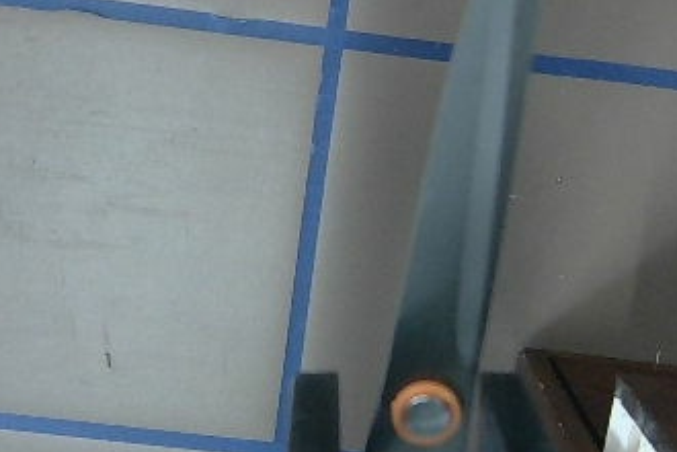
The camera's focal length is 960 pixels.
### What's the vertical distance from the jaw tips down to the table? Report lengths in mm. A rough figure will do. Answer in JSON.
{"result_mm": 357}

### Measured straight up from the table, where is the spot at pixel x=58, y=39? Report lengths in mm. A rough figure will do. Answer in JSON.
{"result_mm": 0}

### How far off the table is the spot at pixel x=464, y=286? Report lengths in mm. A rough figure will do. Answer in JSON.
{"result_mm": 371}

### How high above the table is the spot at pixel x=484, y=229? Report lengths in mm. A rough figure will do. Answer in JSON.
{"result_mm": 371}

